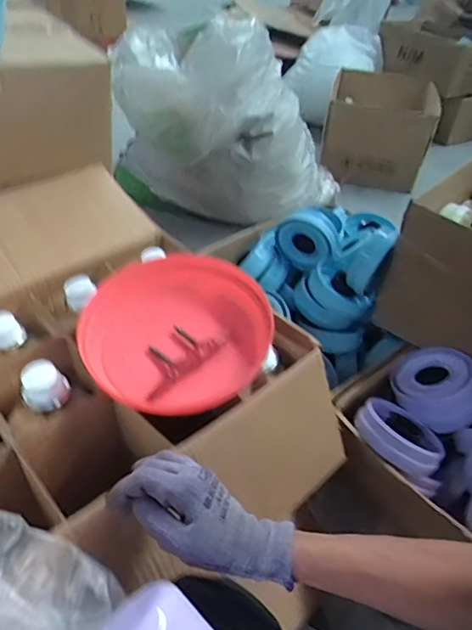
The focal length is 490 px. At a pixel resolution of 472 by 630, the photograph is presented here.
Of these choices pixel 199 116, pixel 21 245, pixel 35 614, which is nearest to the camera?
pixel 35 614

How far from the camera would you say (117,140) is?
1811 mm

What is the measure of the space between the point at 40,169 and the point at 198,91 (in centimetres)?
72.8

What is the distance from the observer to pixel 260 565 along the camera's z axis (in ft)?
1.290

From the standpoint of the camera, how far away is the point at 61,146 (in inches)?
31.04

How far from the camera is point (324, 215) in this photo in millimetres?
1005

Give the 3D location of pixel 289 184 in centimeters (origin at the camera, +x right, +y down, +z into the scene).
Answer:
(18.4, -44.6, 166.8)

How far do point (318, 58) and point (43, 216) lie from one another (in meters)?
2.045

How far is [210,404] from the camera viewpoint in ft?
1.825

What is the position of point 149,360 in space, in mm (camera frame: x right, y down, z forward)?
(-105, 55, 595)

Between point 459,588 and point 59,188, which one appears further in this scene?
point 59,188

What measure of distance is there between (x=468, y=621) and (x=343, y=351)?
616mm

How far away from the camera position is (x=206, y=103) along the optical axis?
1398 mm

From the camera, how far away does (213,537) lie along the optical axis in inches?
15.34

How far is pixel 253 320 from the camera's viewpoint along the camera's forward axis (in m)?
0.624

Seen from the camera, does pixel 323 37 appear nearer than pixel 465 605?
No

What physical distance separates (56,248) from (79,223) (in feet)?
0.193

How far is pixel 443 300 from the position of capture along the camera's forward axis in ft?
2.687

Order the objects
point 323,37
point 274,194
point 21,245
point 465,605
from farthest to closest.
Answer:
point 323,37
point 274,194
point 21,245
point 465,605

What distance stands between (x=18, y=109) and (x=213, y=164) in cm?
91.4

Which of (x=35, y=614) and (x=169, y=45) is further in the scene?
(x=169, y=45)

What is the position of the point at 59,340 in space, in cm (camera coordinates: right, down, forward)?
(-23.3, 3.4, 64.3)

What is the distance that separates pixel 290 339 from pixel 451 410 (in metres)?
0.322
